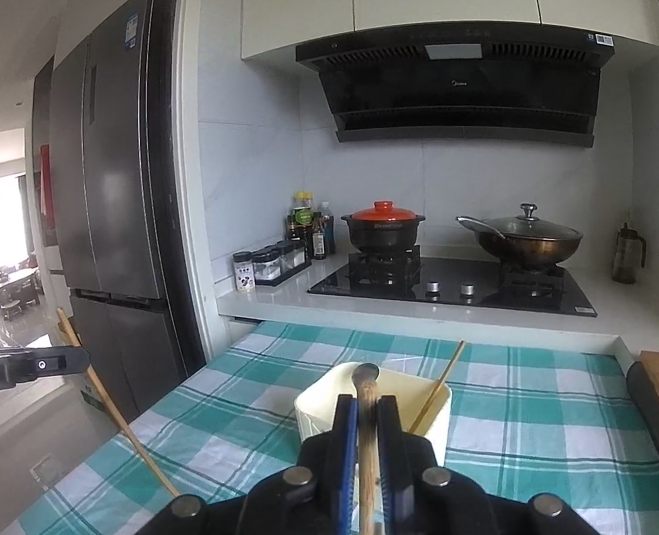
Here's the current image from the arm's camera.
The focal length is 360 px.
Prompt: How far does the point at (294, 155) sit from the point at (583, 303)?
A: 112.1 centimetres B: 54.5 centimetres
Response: A

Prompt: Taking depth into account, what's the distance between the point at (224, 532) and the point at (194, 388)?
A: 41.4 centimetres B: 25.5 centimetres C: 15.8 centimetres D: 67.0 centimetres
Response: D

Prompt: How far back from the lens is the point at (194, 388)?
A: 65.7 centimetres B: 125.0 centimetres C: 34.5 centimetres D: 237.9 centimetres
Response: A

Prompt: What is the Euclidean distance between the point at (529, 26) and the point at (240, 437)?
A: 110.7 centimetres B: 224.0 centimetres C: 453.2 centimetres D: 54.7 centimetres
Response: A

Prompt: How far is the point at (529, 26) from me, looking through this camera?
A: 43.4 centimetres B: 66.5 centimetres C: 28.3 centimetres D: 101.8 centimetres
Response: B

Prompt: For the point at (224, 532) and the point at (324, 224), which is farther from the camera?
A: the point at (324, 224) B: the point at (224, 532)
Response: A

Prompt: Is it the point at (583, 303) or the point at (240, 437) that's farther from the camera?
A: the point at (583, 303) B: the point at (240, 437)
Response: A

